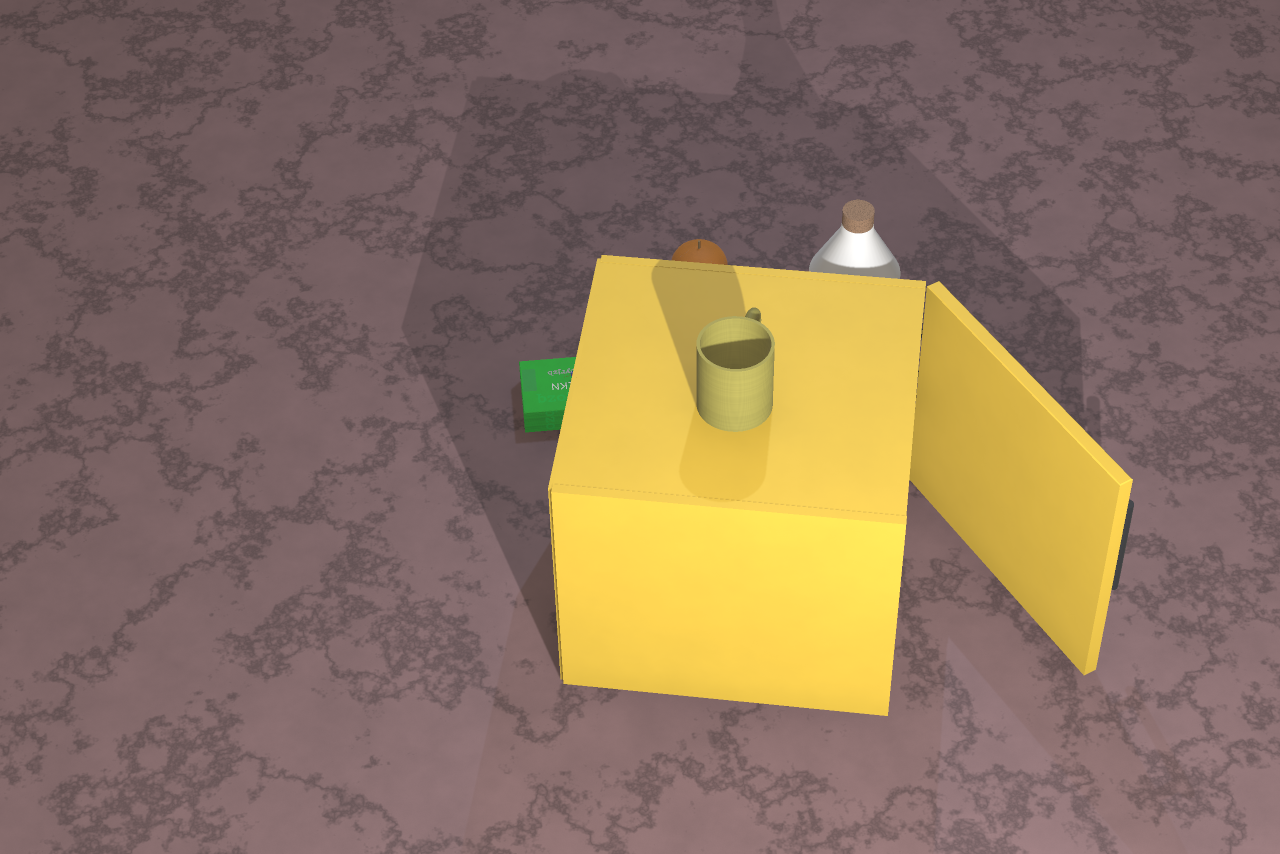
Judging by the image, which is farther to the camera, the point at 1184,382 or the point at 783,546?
the point at 1184,382

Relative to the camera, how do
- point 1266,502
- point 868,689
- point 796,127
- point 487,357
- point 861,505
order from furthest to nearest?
point 796,127 → point 487,357 → point 1266,502 → point 868,689 → point 861,505

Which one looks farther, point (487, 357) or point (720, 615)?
point (487, 357)

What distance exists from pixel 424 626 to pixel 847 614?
435 mm

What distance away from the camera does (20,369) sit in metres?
2.627

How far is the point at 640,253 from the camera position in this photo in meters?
2.735

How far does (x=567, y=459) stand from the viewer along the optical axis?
2.156 metres

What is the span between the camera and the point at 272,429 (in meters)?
2.561

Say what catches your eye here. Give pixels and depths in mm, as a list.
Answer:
- mug (735, 372): 2121 mm

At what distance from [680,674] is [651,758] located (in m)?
0.084

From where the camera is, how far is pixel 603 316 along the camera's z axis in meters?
2.278

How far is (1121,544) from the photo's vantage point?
224.8 cm

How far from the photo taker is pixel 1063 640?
7.652 feet

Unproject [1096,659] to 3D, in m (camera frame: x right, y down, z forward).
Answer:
(0.429, 0.219, 2.315)

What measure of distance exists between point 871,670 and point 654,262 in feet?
1.422

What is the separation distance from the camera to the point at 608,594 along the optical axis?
2222mm

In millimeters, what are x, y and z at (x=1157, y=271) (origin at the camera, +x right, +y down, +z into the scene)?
(568, -171, 2702)

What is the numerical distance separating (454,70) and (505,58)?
0.211 ft
